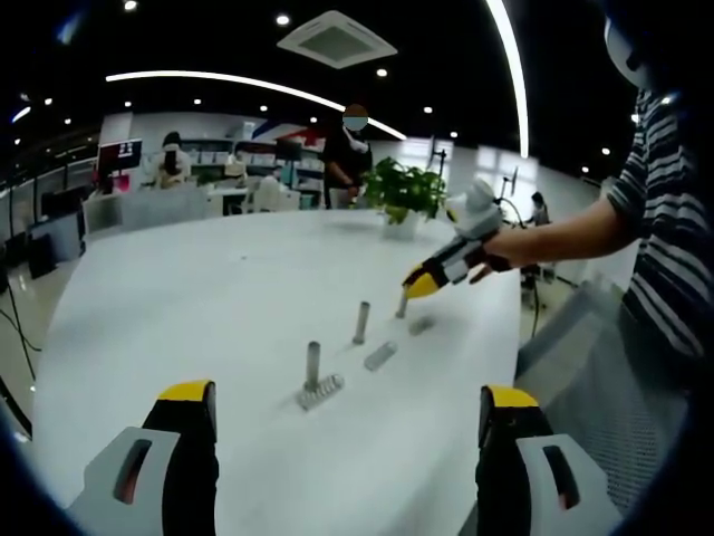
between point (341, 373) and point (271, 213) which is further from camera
Point (271, 213)
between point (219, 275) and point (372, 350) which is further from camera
Point (219, 275)
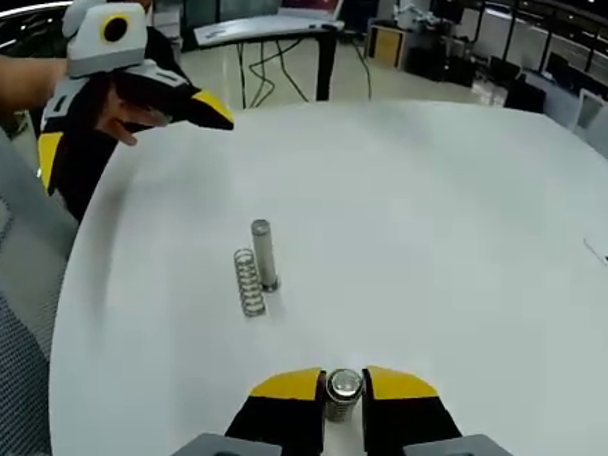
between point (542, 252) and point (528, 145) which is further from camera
Point (528, 145)
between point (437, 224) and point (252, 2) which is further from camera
Point (252, 2)
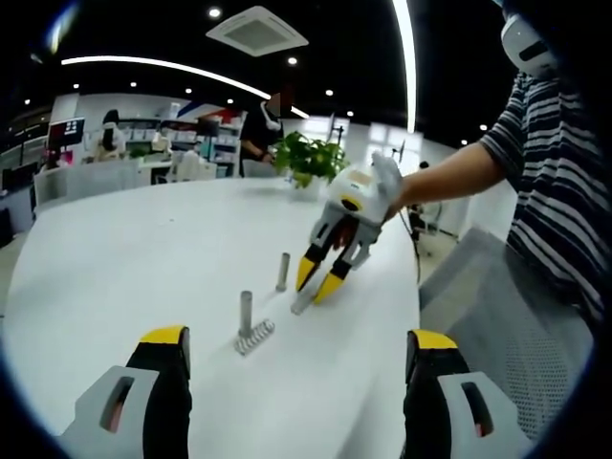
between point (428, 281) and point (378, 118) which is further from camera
Point (378, 118)
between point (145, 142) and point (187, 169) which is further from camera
Point (145, 142)
